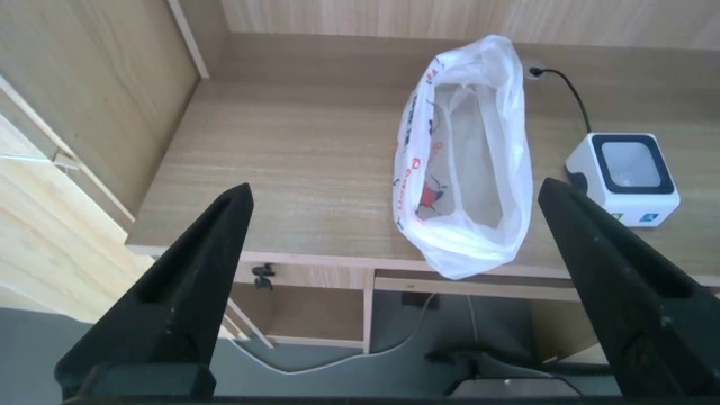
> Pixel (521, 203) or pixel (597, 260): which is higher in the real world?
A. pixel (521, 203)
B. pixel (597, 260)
B
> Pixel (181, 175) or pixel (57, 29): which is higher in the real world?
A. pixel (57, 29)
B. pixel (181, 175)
A
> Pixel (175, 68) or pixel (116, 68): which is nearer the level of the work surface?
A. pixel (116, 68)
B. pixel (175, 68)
B
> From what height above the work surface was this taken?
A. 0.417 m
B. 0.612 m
A
